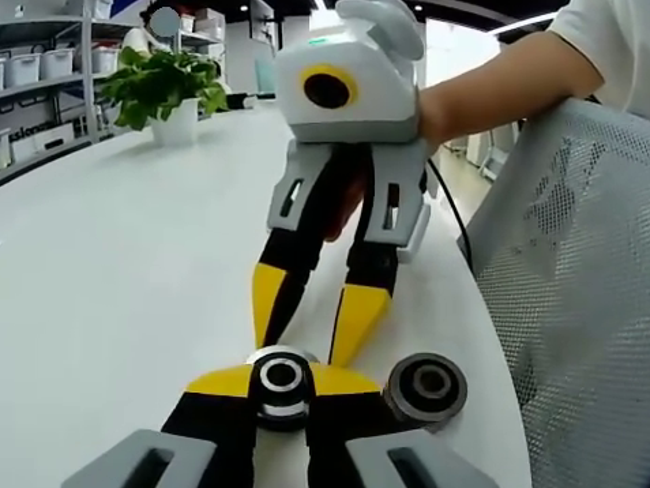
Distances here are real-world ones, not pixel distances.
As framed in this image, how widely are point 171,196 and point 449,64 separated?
5.595 meters

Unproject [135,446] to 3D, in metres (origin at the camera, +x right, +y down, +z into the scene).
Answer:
(-0.043, 0.050, 0.045)

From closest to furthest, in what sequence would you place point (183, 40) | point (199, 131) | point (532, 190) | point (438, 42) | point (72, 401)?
point (72, 401)
point (532, 190)
point (199, 131)
point (183, 40)
point (438, 42)

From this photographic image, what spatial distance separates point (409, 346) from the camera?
0.165 m

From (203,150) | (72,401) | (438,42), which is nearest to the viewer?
(72,401)

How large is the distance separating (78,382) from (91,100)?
99.92 inches

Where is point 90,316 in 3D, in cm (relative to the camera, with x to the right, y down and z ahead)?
(-17.0, 5.7, 15.6)

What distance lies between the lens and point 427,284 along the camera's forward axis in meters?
0.220

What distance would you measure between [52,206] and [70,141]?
6.747 ft

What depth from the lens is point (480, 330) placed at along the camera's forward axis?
17.5 centimetres

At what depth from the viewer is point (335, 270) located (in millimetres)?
231

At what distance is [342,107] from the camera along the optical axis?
13.6 centimetres

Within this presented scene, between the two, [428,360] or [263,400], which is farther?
[428,360]

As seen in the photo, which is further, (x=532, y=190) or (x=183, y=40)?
(x=183, y=40)

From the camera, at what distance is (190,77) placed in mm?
587

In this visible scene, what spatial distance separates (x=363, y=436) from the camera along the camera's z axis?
64 millimetres

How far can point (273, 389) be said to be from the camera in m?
0.115

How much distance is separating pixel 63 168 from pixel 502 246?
1019 mm

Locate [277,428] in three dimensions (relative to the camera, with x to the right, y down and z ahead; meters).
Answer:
(-0.019, 0.085, 0.112)

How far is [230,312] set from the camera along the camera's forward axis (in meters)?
0.182

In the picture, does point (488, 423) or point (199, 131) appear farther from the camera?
point (199, 131)

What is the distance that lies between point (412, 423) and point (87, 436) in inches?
6.41

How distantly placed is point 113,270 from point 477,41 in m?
6.081
